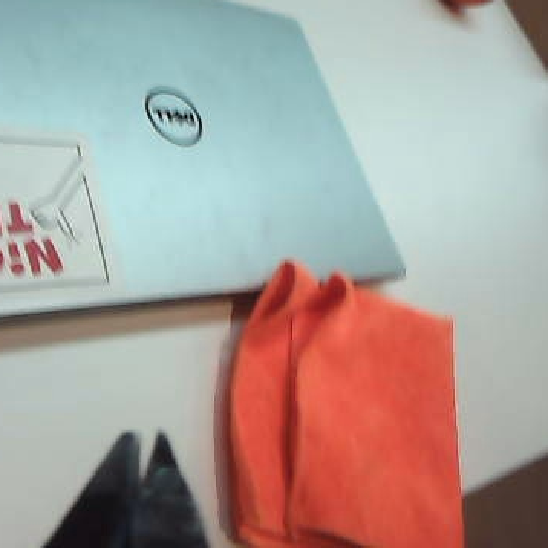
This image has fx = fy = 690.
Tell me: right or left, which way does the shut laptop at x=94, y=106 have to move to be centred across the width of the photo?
right
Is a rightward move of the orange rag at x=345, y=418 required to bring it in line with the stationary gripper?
no
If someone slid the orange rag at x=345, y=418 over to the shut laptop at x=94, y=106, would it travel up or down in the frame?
up
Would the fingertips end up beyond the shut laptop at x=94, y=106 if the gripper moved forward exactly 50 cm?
yes
